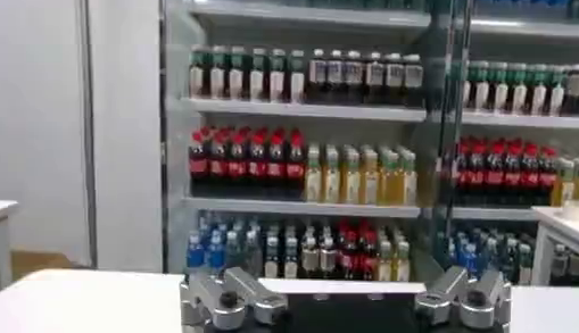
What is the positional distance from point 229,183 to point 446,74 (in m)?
0.860

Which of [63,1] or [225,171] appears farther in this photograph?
[63,1]

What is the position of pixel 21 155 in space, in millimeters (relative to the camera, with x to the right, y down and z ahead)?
(-1413, -60, 2085)

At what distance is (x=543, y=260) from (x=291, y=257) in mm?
867

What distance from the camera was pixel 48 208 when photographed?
2109 millimetres

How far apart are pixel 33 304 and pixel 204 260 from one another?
2.964 feet

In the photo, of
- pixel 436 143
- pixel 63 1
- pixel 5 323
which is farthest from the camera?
pixel 63 1

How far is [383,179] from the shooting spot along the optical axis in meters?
1.392

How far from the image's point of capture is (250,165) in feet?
4.585

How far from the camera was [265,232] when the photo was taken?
5.028 ft

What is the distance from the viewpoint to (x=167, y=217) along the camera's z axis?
1.338 meters

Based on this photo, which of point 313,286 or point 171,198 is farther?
point 171,198

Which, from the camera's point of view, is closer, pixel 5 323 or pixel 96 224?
pixel 5 323

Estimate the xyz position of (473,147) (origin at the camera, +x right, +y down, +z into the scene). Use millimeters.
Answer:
(719, -75, 1411)

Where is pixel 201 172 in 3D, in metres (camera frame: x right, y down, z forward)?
(-0.320, 0.021, 1.413)

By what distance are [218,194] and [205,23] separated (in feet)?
2.333

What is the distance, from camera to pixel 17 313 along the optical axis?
52.6 centimetres

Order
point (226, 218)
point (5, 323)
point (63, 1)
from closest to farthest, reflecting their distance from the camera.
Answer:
point (5, 323) < point (226, 218) < point (63, 1)

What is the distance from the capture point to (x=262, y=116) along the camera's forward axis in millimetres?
1651

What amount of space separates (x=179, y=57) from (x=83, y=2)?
973 millimetres

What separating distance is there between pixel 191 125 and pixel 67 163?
997 mm

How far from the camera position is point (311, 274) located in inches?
56.52

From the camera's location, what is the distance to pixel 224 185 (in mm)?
1432
